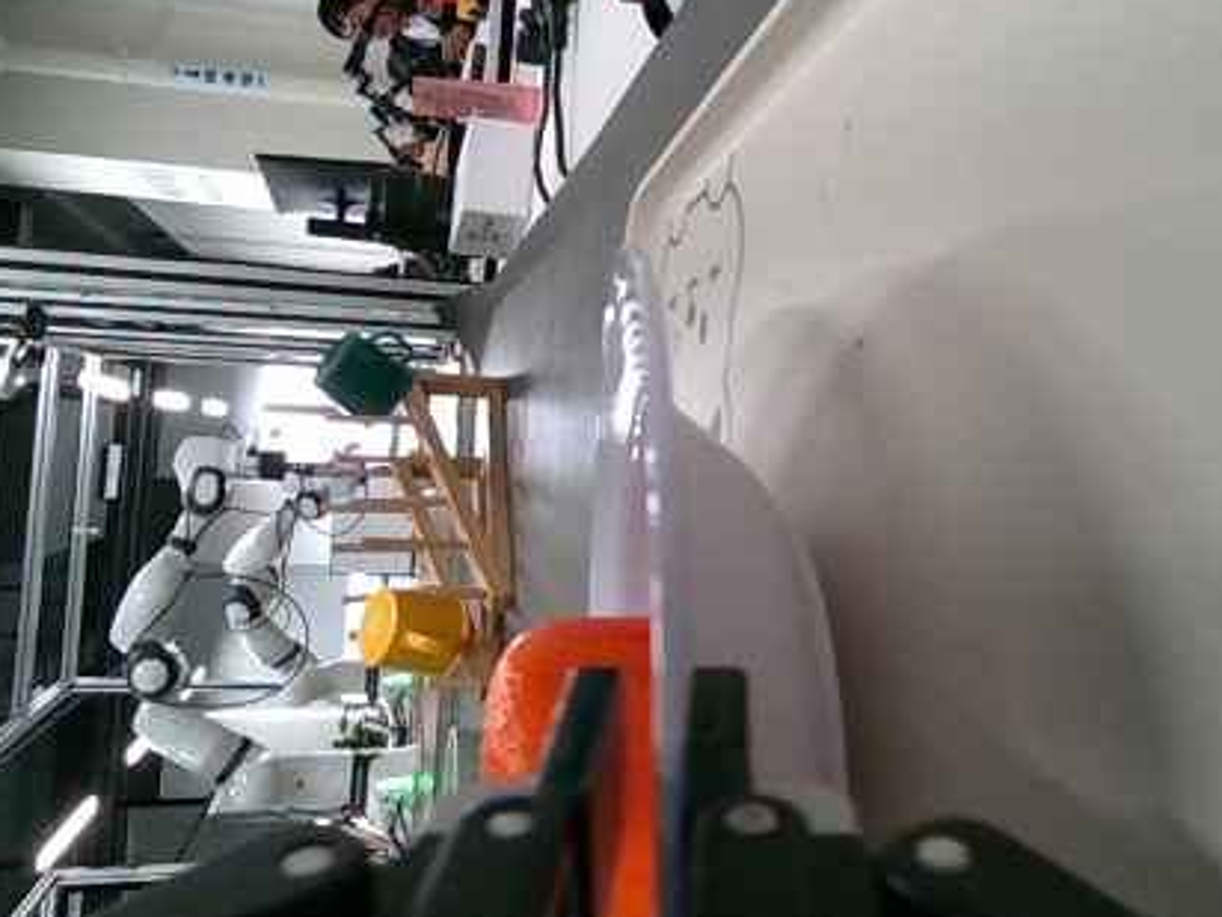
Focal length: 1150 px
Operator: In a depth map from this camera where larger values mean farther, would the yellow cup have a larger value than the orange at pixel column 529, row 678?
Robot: Yes
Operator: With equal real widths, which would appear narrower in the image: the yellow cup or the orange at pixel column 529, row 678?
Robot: The yellow cup
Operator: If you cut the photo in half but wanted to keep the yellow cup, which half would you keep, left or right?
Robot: Left
